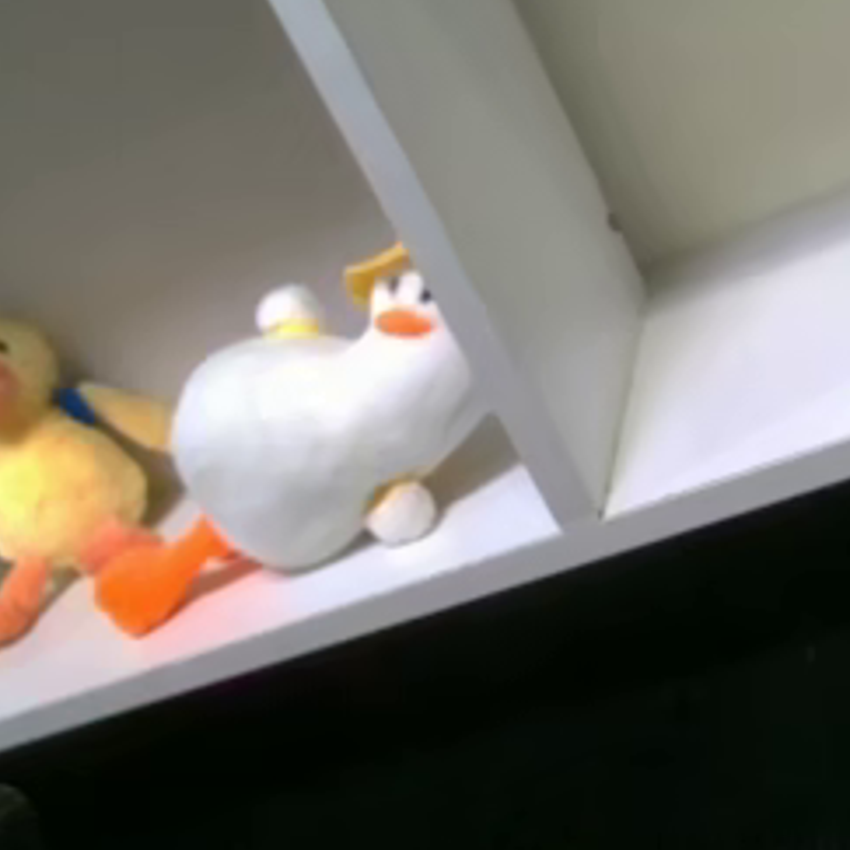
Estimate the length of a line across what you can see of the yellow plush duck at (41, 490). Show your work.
Actual span ≈ 11.4 cm
Edges: (39, 614), (45, 342)
Apparent span = sqrt((45 - 39)^2 + (614 - 342)^2) = 272 px
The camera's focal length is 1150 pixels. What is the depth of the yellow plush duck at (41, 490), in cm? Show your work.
Distance from the camera = focal length * actual span / apparent span = 1150 * 11.4 / 272 = 48.2 cm
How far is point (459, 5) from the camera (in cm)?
36.6
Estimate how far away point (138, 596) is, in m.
0.401
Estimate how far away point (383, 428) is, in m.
0.348
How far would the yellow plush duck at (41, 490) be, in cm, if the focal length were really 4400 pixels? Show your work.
Distance from the camera = focal length * actual span / apparent span = 4400 * 11.4 / 272 = 184.4 cm
